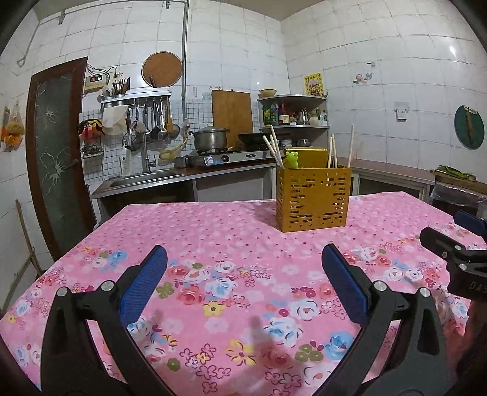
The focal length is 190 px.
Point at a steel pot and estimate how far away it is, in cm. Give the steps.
Position in the image: (210, 138)
Edge pixels: (194, 140), (226, 136)
Span in the image = √((226 − 194)² + (140 − 136)²) = 32 px
Real span ≈ 23.4 cm
Depth = focal length × real span ÷ span in the image = 190 × 23.4 ÷ 32 = 138.9 cm
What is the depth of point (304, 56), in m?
1.723
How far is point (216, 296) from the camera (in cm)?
20.9
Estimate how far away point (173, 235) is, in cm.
36.7
